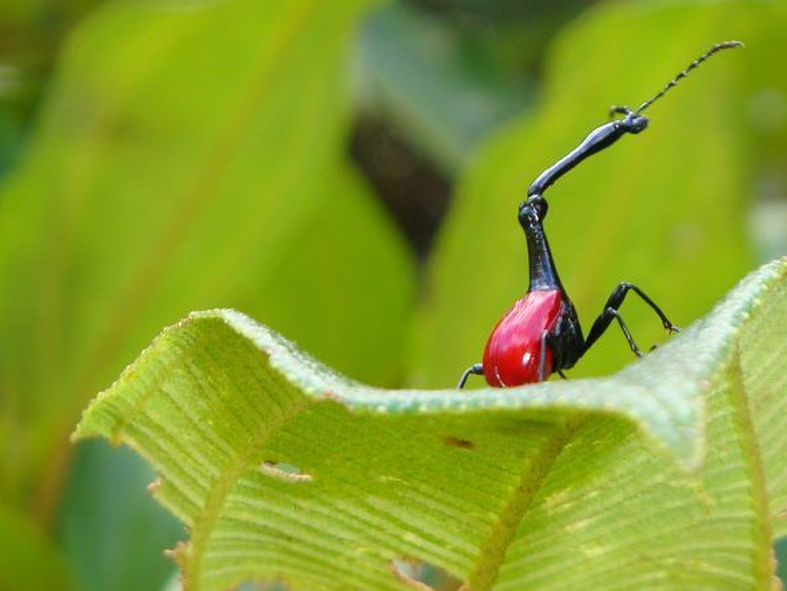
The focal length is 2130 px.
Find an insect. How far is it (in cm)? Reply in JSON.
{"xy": [544, 298], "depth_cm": 15.1}
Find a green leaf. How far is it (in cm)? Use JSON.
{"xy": [174, 162], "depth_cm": 23.7}
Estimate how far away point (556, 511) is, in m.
0.137
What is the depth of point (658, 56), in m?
0.230
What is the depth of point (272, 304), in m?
0.254
